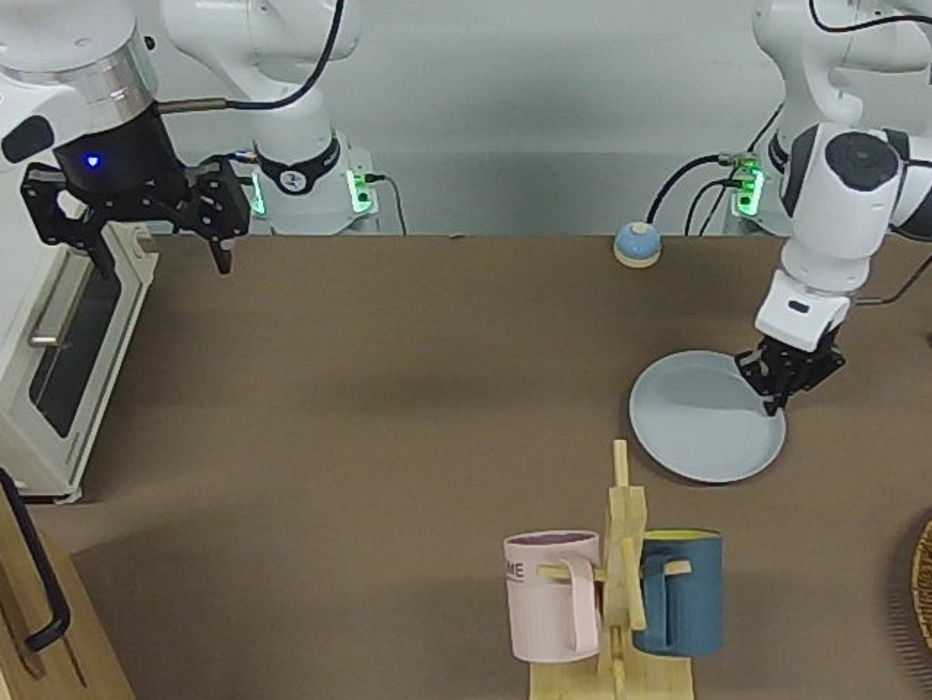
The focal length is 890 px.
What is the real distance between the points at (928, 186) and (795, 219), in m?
0.140
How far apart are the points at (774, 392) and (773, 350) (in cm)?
7.3
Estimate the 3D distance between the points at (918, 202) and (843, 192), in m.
0.123
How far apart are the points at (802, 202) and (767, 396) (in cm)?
26.6
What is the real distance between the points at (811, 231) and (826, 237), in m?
0.015
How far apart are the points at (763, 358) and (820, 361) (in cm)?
8.6
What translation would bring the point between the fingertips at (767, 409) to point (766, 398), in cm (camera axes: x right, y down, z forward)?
-0.9, -1.4, -3.2
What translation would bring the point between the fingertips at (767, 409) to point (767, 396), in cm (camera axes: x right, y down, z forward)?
-0.9, -1.6, -4.2
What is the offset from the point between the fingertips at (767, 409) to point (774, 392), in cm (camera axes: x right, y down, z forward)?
-0.2, -2.1, -4.6
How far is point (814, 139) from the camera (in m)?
0.894
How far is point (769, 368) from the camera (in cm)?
100.6
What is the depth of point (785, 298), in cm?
89.6
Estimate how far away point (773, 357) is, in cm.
99.3
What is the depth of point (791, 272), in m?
0.893
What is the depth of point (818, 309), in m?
0.887
